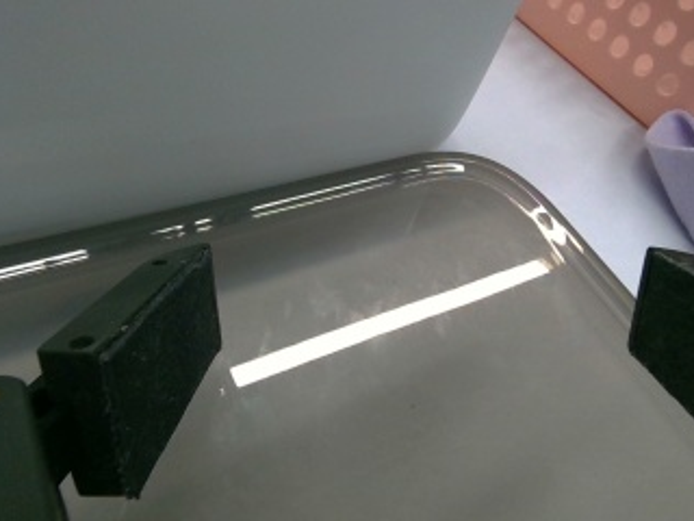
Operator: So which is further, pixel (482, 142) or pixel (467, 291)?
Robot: pixel (482, 142)
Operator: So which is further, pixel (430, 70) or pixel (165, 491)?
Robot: pixel (430, 70)
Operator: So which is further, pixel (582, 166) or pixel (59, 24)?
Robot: pixel (582, 166)
